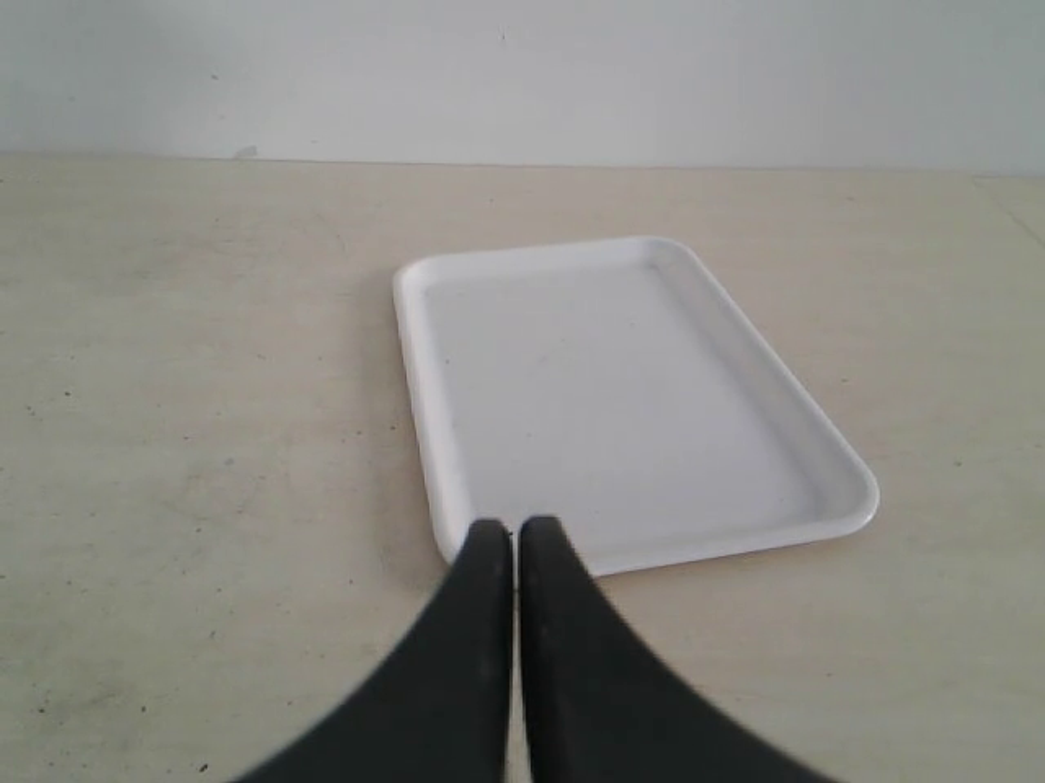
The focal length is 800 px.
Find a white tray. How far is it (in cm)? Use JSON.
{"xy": [596, 390], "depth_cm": 43.1}
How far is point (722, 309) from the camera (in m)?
0.48
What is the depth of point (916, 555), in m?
0.34
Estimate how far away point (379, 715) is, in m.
0.07
